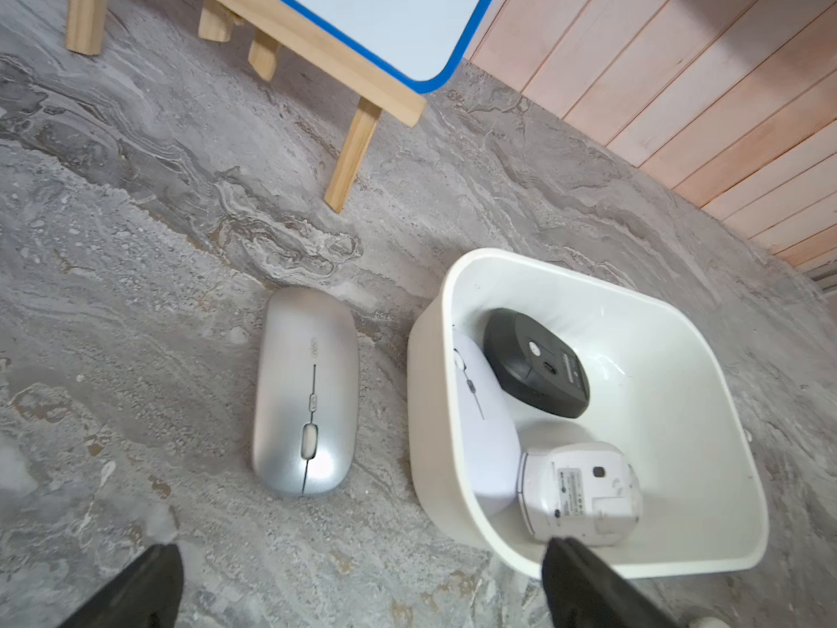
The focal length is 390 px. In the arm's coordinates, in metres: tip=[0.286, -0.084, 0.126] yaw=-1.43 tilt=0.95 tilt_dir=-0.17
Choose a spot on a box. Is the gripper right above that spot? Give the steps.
Box: pixel (448, 495)
Going straight down, the gripper lands at: (273, 538)
Gap right in the image ≈ 0.071 m
Gap up in the image ≈ 0.017 m
Image right, in the arm's axes = (cos(yaw), sin(yaw)) = (cos(-1.43), sin(-1.43)) = (0.140, -0.990)
Image up, in the arm's axes = (-sin(yaw), cos(yaw)) = (0.990, 0.140)
Move = gap right × image right + gap up × image up = 0.071 × (0.140, -0.990) + 0.017 × (0.990, 0.140) = (0.027, -0.068) m
New position = tip + move = (0.286, -0.084) + (0.027, -0.068) = (0.313, -0.152) m
Length of the move = √(0.027² + (-0.068)²) = 0.073 m
Lined up (within 0.02 m)? 0.073 ≥ 0.02, so no
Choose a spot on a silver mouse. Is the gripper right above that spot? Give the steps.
Silver mouse: pixel (305, 395)
Going straight down, the gripper lands at: (273, 538)
Gap right in the image ≈ 0.006 m
Gap up in the image ≈ 0.062 m
Image right, in the arm's axes = (cos(yaw), sin(yaw)) = (cos(-1.43), sin(-1.43)) = (0.140, -0.990)
Image up, in the arm's axes = (-sin(yaw), cos(yaw)) = (0.990, 0.140)
Move = gap right × image right + gap up × image up = 0.006 × (0.140, -0.990) + 0.062 × (0.990, 0.140) = (0.062, 0.003) m
New position = tip + move = (0.286, -0.084) + (0.062, 0.003) = (0.348, -0.081) m
Length of the move = √(0.062² + 0.003²) = 0.062 m
Lined up (within 0.02 m)? 0.062 ≥ 0.02, so no
